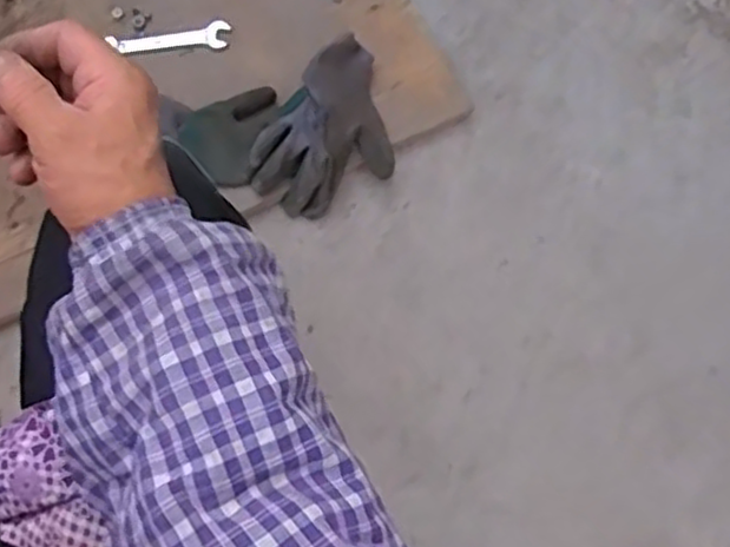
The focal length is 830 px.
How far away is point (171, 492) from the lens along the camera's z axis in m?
0.335

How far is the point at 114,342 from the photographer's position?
363 millimetres

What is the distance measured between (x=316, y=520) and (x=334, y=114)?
0.661 metres

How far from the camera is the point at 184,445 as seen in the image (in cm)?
34.0

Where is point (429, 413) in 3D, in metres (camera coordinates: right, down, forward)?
(0.066, 0.153, 0.936)

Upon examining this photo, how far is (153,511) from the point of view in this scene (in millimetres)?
334

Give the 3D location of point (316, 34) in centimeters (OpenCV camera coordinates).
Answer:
(-5.9, -27.8, 97.3)

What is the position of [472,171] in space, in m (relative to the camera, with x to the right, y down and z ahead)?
(0.117, -0.117, 0.997)

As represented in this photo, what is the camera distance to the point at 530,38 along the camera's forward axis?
3.391 ft

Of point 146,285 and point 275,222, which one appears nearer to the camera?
point 146,285

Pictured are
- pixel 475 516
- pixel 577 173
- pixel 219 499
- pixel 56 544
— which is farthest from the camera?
pixel 577 173

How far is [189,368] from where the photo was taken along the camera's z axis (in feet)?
1.131

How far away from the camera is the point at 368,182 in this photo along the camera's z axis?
974 mm

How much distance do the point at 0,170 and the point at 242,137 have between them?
0.924ft

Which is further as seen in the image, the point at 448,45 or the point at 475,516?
the point at 448,45

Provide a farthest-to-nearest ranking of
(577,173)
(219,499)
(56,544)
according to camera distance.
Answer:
1. (577,173)
2. (56,544)
3. (219,499)

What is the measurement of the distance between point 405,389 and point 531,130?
336mm

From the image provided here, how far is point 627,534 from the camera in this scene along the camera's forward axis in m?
0.932

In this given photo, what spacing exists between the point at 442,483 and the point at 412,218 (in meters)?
0.295

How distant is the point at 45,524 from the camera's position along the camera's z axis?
43.3cm

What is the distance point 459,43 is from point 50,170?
28.94 inches

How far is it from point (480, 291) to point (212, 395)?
0.659 m
